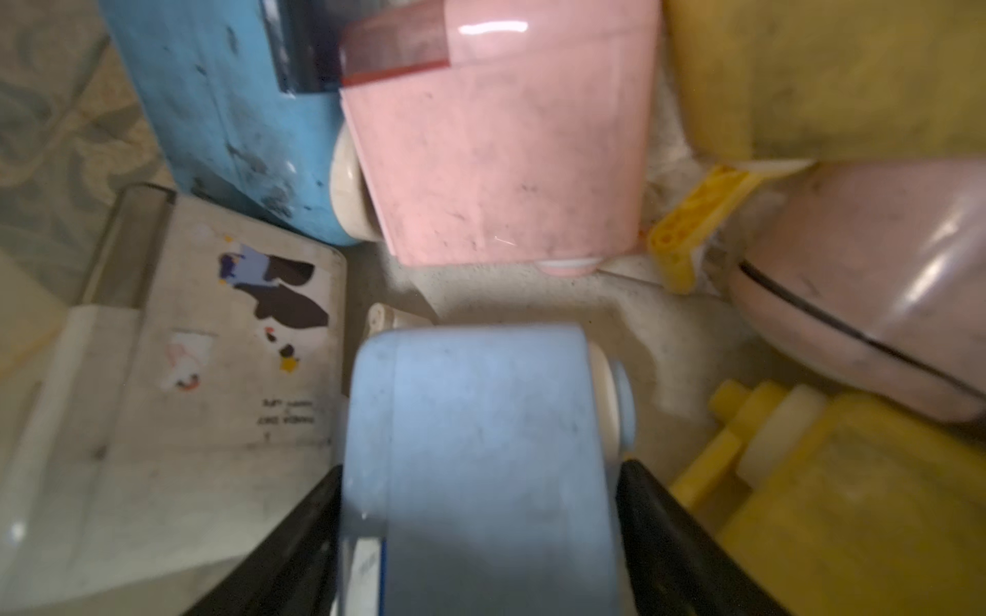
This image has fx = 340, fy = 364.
With the gripper as reference, the deeper blue sharpener at pixel (229, 116) sits to the left.
Distance from the claw tips to the dusty pink sharpener at pixel (864, 288) is estimated at 4.2 inches.
You point straight at the light blue sharpener at pixel (481, 427) after moving 0.0 inches left and 1.1 inches up.
The sideways and vertical offset from the gripper's axis to the cream sharpener at pixel (214, 347) is 2.8 inches left and 1.4 inches up.
In image space, the end effector points at the deeper blue sharpener at pixel (229, 116) after moving up.
The gap between the jaw tips and the yellow sharpener at pixel (853, 506) is about 3.3 inches.
